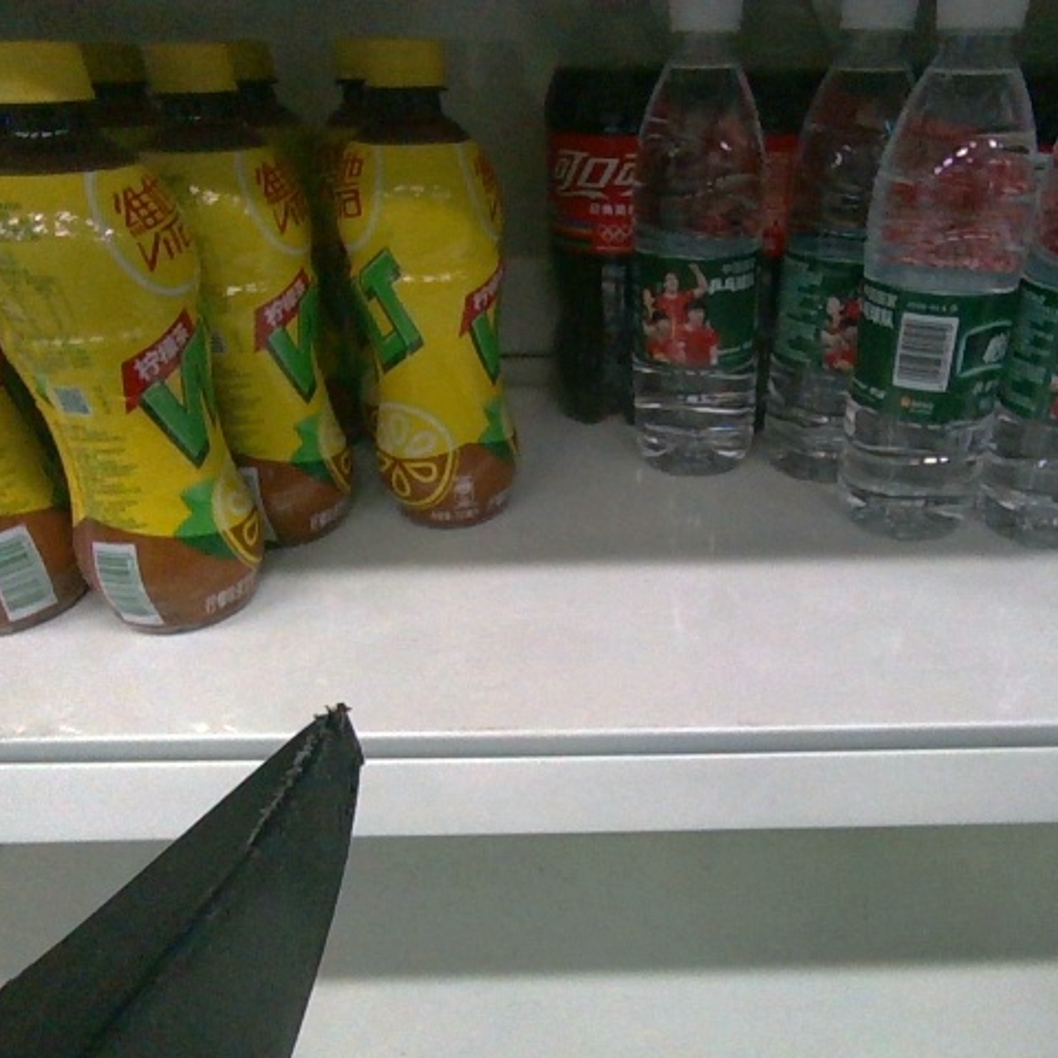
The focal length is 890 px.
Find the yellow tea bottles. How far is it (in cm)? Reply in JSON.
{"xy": [153, 331], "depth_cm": 29.2}
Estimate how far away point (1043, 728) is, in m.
0.310
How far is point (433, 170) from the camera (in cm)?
33.9
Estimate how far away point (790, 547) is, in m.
0.409
